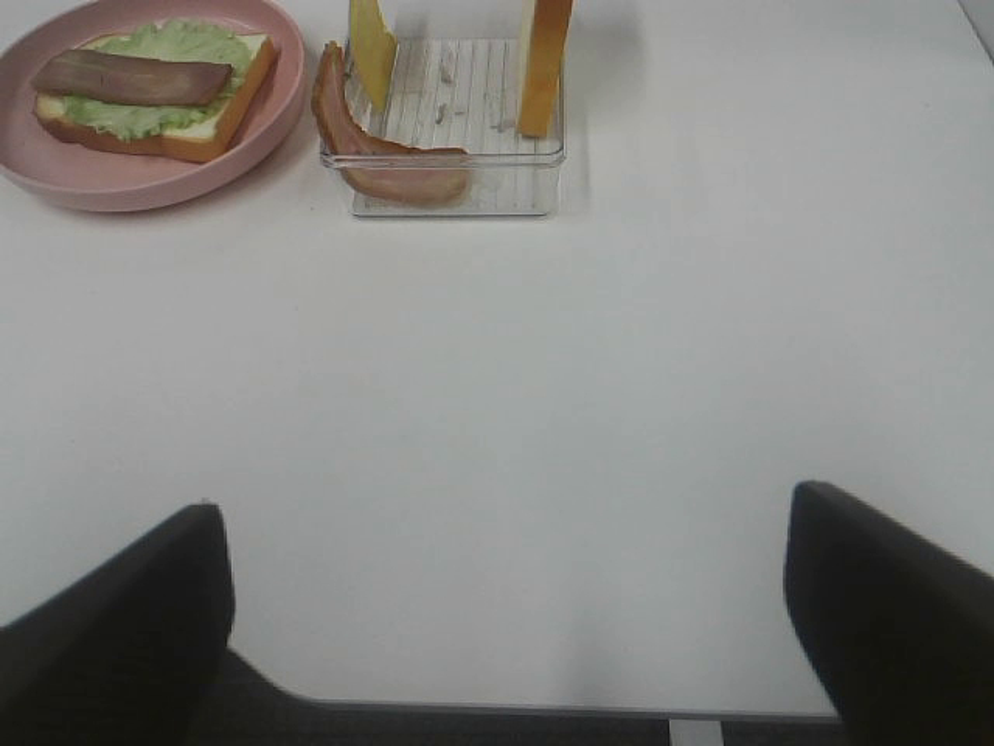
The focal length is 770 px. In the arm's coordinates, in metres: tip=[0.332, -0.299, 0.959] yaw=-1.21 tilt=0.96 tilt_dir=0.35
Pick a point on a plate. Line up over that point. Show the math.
Plate: at (67, 174)
Spot straight below the gripper: (474, 741)
Offset right in the picture ≈ -0.243 m
Offset up in the picture ≈ 0.305 m
Picture right, in the arm's axes = (cos(yaw), sin(yaw)) = (cos(-1.21), sin(-1.21)) = (0.353, -0.936)
Picture up, in the arm's axes = (-sin(yaw), cos(yaw)) = (0.936, 0.353)
Move = offset right × picture right + offset up × picture up = -0.243 × (0.353, -0.936) + 0.305 × (0.936, 0.353) = (0.200, 0.335) m
Target = tip + move = (0.332, -0.299) + (0.200, 0.335) = (0.532, 0.036) m
Distance to move = √(0.200² + 0.335²) = 0.390 m
Lined up before moving (within 0.02 m)? 0.390 ≥ 0.02, so no
